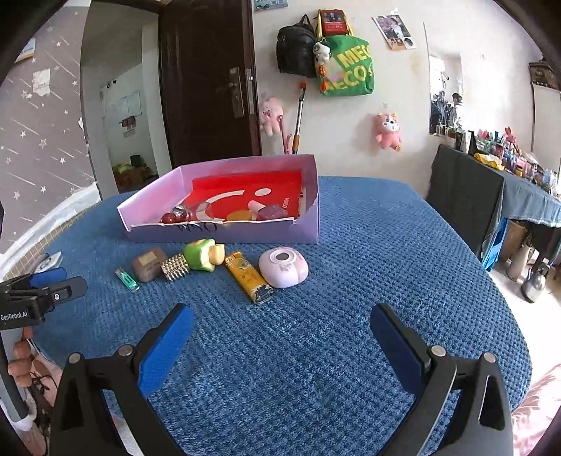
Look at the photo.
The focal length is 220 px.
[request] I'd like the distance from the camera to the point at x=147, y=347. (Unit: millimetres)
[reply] approx. 66mm
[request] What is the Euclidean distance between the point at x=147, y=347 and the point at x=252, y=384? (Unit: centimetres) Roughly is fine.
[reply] approx. 10cm
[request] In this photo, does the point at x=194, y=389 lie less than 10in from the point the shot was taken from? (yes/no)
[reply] yes
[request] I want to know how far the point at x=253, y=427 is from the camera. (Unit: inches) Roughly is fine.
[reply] approx. 4in
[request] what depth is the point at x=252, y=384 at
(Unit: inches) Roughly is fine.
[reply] approx. 5in
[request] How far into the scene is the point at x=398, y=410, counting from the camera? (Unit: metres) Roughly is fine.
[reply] approx. 0.10m
